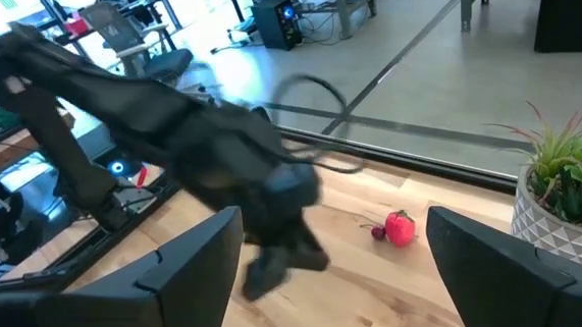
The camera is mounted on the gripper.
- If the robot moves its gripper to the left, does the gripper head away from the potted plant?
- Yes.
- which direction in depth does the red fruit at pixel (399, 225) travel to get to the potted plant: farther from the camera or closer to it?
- Closer.
- As seen from the wrist camera, should the red fruit at pixel (399, 225) be pushed left or right so that it lines up with the gripper?
- Left.
